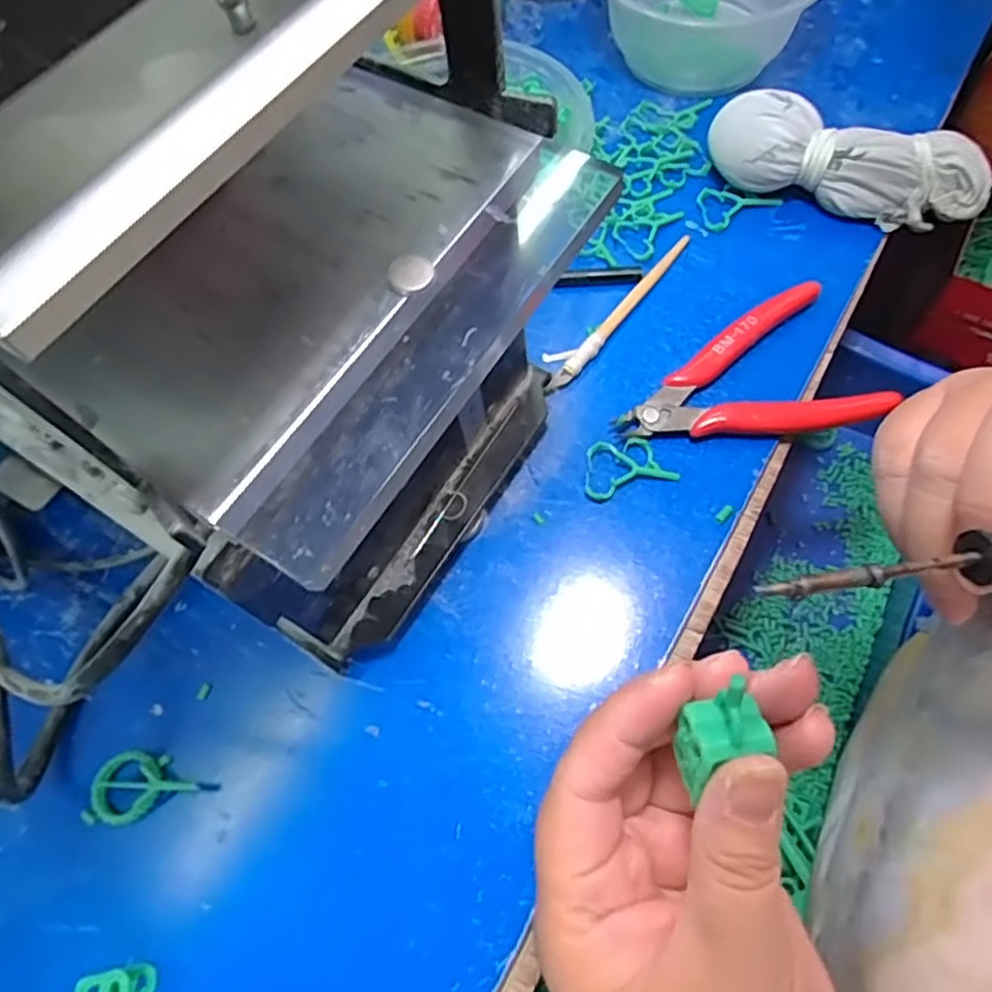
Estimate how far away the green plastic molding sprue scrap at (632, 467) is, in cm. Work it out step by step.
Edge pixels: (588, 500), (677, 472)
Physical size ~ 4.2 cm
Size in pixels = sqrt((677 - 588)**2 + (500 - 472)**2) = 93 px
Focal length ~ 700 px
Distance from the camera = focal length * physical size / size in pixels = 700 * 4.2 / 93 = 31.6 cm
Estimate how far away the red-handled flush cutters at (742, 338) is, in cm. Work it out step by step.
Edge pixels: (636, 405), (897, 405)
Physical size ~ 11.9 cm
Size in pixels = 897 - 636 = 261 px
Distance from the camera = focal length * physical size / size in pixels = 700 * 11.9 / 261 = 31.9 cm
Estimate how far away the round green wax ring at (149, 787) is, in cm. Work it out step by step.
Edge pixels: (89, 823), (185, 779)
Physical size ~ 4.0 cm
Size in pixels = sqrt((185 - 89)**2 + (823 - 779)**2) = 106 px
Distance from the camera = focal length * physical size / size in pixels = 700 * 4.0 / 106 = 26.4 cm
